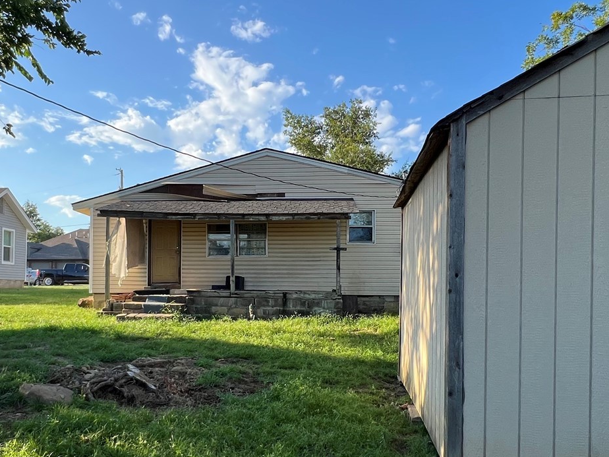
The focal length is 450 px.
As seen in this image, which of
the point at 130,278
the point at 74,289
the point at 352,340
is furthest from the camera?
the point at 74,289

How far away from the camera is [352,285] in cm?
1377

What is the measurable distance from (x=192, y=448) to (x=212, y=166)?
39.1 feet

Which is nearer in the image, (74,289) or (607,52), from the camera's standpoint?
(607,52)

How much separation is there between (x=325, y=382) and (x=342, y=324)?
4.78m

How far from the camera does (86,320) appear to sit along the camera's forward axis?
416 inches

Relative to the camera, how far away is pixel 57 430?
12.1 feet

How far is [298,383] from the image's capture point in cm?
547

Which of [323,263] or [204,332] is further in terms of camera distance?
[323,263]

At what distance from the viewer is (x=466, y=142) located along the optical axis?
336cm

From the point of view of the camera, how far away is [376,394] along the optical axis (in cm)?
542

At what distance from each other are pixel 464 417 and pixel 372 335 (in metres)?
6.39

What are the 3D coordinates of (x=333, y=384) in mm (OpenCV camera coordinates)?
(347, 2113, 5755)

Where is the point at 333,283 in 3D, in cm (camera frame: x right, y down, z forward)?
(79, 182, 1368)

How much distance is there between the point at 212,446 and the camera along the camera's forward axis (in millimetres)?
3579

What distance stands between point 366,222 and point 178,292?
607cm

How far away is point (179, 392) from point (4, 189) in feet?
73.9

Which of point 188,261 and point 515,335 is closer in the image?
point 515,335

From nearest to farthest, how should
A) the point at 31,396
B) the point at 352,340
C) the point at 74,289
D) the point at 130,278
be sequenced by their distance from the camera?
the point at 31,396
the point at 352,340
the point at 130,278
the point at 74,289

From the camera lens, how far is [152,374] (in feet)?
18.7

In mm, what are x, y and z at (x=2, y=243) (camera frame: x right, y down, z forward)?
(-16310, 950, 22464)

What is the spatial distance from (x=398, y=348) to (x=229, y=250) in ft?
25.3

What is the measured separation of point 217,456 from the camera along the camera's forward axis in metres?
3.38
